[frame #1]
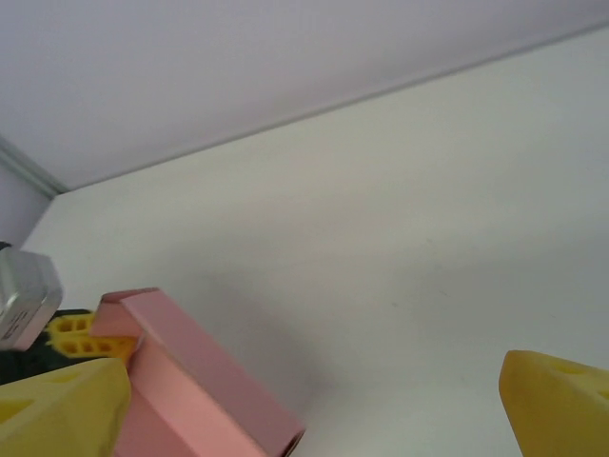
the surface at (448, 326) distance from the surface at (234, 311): 22cm
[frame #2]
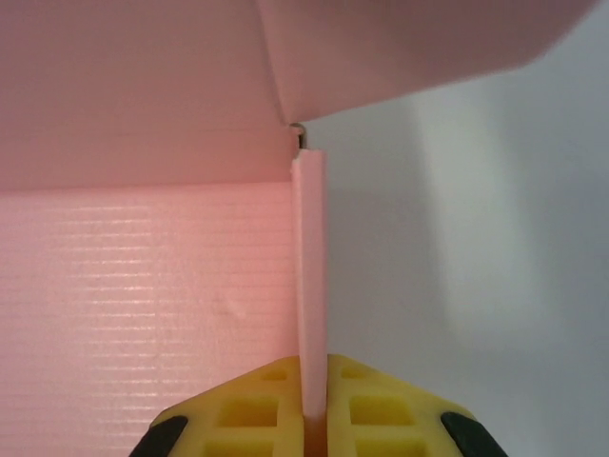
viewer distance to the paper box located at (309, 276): 6cm
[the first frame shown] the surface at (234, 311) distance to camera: 41cm
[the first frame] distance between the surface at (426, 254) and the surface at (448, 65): 29cm
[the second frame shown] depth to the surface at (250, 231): 11cm
